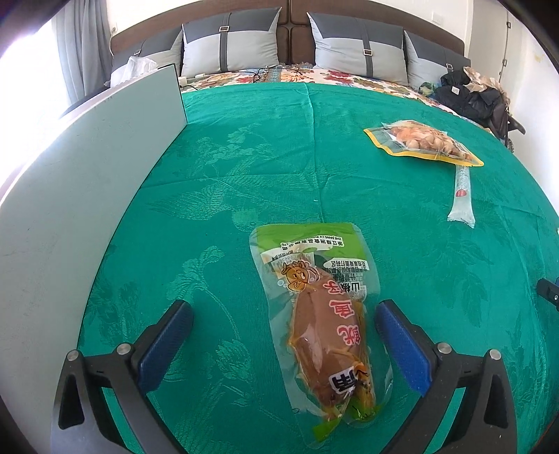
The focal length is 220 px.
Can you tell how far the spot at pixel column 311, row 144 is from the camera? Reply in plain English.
In this image, the depth of the spot at pixel column 311, row 144 is roughly 21.0 cm.
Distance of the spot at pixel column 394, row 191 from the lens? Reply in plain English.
The spot at pixel column 394, row 191 sits 16.7 cm from the camera.
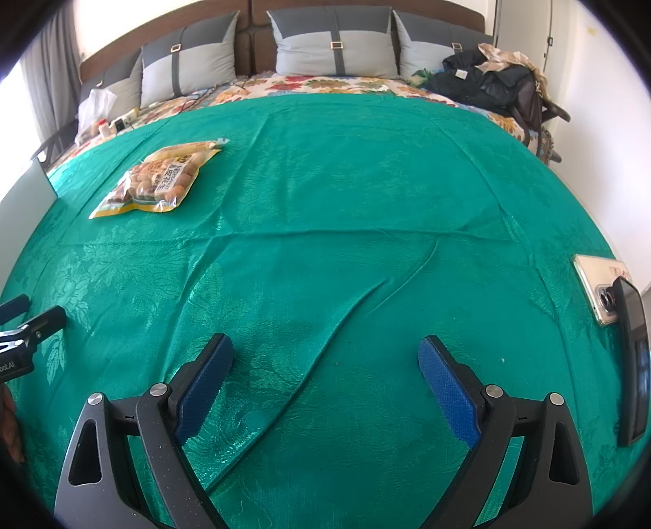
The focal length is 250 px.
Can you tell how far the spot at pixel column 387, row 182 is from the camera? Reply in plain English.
In this image, the depth of the spot at pixel column 387, row 182 is roughly 19.3 cm.
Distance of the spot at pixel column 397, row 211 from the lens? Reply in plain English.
The spot at pixel column 397, row 211 sits 17.0 cm from the camera.
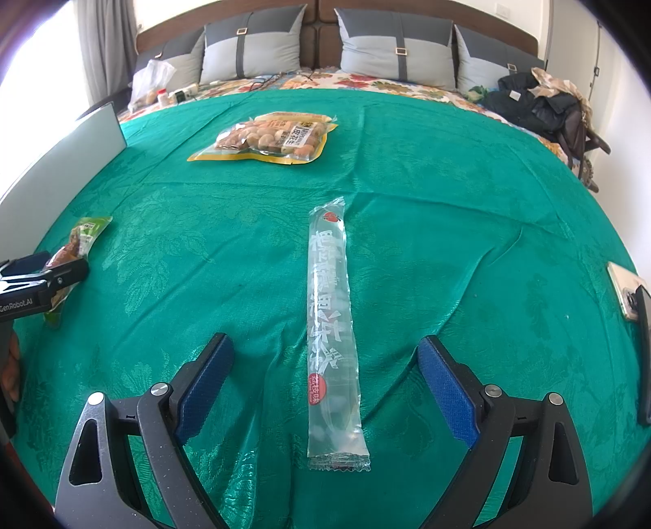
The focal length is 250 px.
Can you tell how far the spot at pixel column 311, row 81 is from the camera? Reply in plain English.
In this image, the depth of the spot at pixel column 311, row 81 is roughly 75.4 cm.
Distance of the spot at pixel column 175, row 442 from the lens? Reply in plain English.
The spot at pixel column 175, row 442 sits 4.6 cm from the camera.
